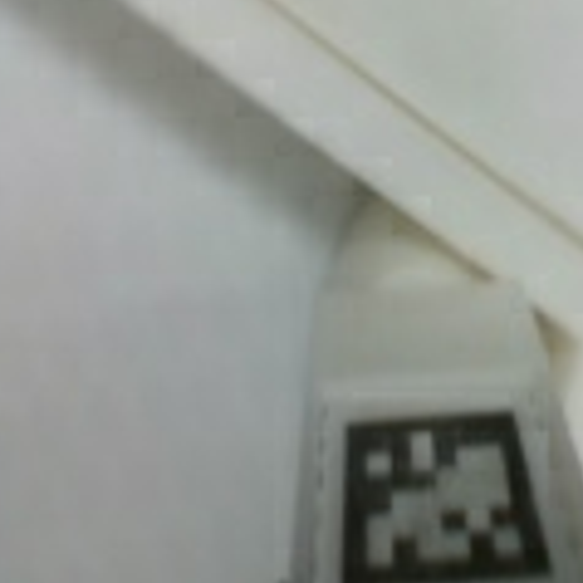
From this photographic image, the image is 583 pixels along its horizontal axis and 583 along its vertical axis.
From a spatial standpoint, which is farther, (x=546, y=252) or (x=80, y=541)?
(x=80, y=541)

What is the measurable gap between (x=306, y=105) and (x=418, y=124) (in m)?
0.016

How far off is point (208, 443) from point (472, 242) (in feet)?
0.209

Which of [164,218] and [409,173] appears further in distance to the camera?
[164,218]

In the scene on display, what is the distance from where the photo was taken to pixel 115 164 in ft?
0.481

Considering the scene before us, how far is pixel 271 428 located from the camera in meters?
0.152

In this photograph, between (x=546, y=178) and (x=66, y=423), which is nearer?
(x=546, y=178)

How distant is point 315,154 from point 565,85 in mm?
49

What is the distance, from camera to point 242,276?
0.147 meters

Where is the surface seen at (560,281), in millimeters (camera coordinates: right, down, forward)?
(40, -1, 110)

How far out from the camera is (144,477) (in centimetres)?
15.8

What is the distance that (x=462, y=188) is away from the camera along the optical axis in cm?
11.0

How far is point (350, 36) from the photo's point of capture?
109 mm

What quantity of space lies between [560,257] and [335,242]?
46 mm

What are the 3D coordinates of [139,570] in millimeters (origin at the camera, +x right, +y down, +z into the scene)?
(-30, 31, 161)

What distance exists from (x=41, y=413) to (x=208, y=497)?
0.033 m

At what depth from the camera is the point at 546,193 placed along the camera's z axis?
0.355 ft

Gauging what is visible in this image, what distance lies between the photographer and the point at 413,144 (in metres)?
0.110

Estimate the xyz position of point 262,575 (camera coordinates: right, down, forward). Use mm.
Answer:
(-6, 32, 158)

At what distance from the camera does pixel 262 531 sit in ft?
0.512

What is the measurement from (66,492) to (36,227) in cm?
3.0
